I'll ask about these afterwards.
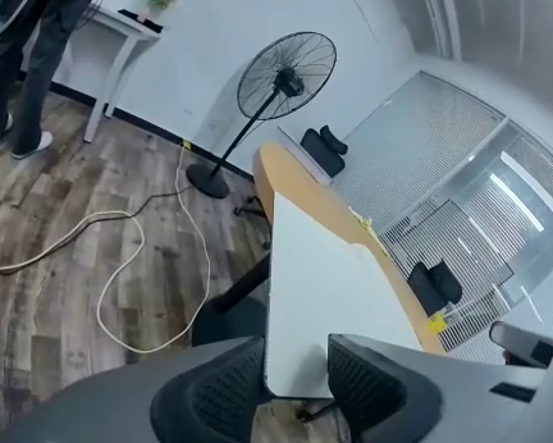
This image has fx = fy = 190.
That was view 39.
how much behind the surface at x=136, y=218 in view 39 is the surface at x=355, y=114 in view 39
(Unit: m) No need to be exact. 1.0 m
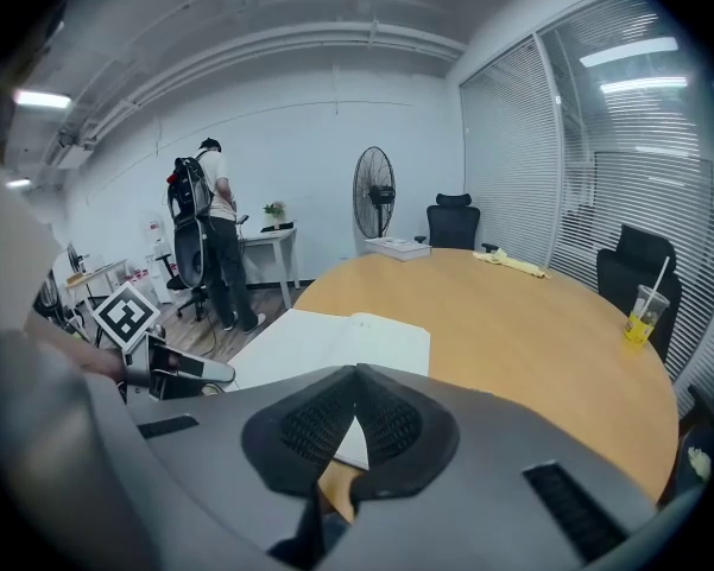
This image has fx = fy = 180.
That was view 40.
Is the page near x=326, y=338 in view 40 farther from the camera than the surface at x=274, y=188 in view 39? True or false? True
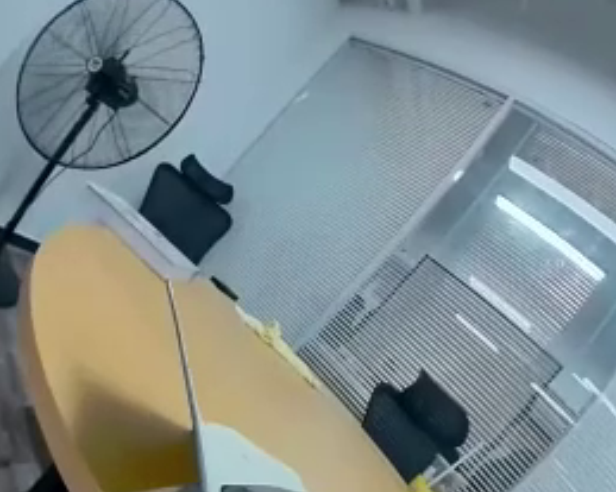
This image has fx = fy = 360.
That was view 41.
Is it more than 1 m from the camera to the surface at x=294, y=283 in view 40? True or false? True
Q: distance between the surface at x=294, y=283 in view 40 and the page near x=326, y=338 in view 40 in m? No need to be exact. 2.0 m
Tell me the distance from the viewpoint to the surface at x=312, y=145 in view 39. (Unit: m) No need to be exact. 1.7 m
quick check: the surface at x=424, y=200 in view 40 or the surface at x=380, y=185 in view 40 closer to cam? The surface at x=380, y=185 in view 40
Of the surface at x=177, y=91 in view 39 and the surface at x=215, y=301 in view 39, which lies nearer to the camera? The surface at x=215, y=301 in view 39
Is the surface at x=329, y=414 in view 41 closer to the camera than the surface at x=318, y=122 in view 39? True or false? True
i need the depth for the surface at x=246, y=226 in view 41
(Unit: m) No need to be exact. 2.0 m
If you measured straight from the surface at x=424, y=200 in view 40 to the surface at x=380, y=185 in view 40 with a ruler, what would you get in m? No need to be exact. 0.7 m
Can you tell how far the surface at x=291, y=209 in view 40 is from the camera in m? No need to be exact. 1.8 m
